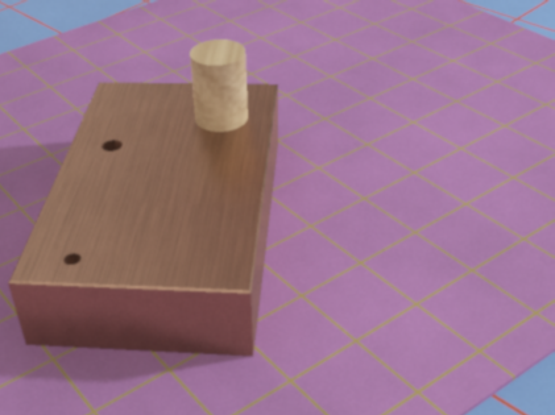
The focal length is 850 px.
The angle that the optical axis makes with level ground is 37°.
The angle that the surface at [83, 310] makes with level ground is 90°.
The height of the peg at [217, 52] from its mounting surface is 1 inch.
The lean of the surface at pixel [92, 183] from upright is 90°.
